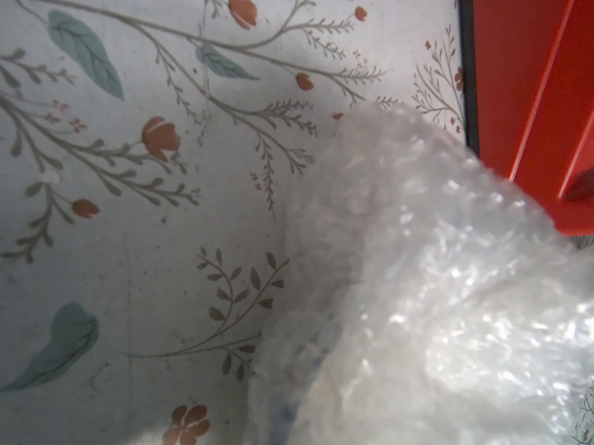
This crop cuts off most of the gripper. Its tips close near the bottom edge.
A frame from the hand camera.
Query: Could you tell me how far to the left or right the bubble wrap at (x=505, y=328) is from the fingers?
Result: 2.3 inches right.
